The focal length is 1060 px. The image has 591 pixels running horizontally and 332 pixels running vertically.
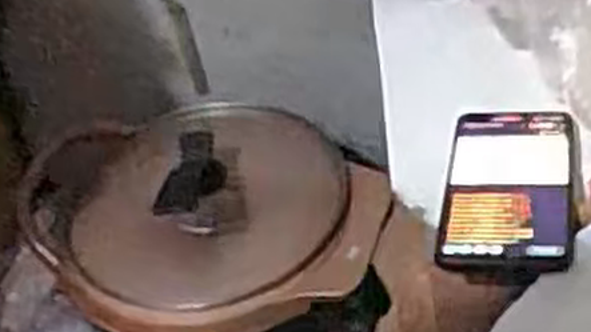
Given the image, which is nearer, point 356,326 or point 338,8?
point 356,326

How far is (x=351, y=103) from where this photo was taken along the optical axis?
1279mm

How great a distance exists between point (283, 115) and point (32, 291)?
0.349 m

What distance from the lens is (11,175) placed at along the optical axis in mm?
1306

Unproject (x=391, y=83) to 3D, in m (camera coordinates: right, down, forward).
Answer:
(0.077, -0.066, 0.845)

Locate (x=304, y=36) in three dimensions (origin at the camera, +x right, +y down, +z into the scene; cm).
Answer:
(1.1, -15.6, 127.6)

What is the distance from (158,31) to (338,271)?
1.413 feet

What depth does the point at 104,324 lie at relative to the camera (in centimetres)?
109.4

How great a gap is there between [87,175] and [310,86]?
284 millimetres

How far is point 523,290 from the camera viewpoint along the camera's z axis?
53.9 cm

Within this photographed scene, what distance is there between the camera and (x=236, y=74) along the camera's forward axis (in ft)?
4.352

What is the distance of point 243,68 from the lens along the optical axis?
1321 mm

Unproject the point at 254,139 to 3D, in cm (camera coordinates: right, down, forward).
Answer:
(-4.7, -3.1, 123.4)

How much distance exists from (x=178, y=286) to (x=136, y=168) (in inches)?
5.66

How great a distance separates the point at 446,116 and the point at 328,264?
1.065 ft

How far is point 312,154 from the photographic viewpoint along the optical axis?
47.74 inches

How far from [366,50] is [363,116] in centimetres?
8.3

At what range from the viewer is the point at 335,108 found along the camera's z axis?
1.296 meters

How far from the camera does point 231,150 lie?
4.087 feet

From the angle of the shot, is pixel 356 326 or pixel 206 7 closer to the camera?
pixel 356 326
